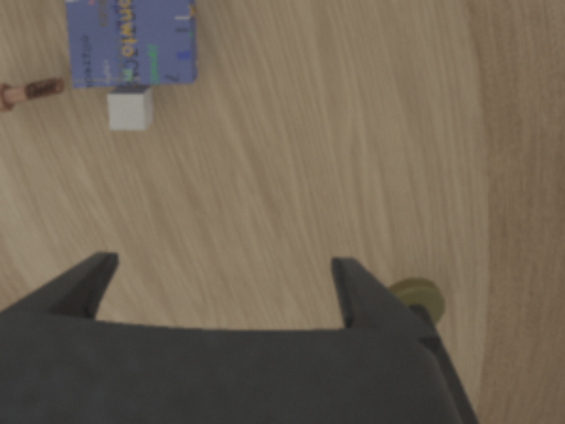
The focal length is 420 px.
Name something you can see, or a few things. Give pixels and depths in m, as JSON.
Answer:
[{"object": "box", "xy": [130, 14], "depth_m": 0.291}, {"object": "bolt", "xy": [12, 95], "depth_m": 0.323}, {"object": "block", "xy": [130, 108], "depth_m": 0.328}]

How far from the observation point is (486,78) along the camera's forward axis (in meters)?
1.04

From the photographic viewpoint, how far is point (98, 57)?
30.5 centimetres

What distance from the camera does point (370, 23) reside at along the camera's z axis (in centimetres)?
33.6

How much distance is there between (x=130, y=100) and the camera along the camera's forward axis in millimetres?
325

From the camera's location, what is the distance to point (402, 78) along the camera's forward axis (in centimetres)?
36.2

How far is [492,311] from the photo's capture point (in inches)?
57.86
